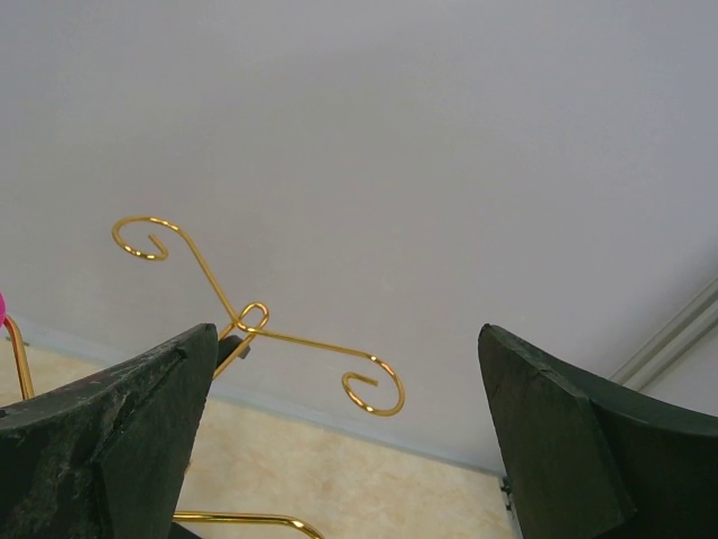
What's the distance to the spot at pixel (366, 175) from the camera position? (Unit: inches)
17.6 in
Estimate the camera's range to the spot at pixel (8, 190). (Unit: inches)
17.9 in
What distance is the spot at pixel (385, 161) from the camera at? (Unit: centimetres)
43.8 cm
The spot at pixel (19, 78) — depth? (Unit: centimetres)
39.6 cm
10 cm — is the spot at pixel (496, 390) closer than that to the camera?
Nope
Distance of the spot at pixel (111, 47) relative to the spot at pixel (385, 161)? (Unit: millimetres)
265 mm
